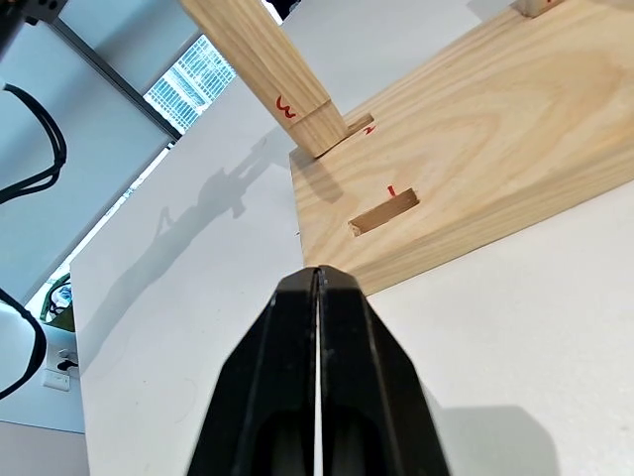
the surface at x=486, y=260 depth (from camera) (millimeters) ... 137
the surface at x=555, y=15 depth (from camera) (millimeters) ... 162
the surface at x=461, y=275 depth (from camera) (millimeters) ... 140
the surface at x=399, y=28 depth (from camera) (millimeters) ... 301
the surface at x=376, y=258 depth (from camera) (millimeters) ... 148
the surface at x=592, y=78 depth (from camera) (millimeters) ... 130
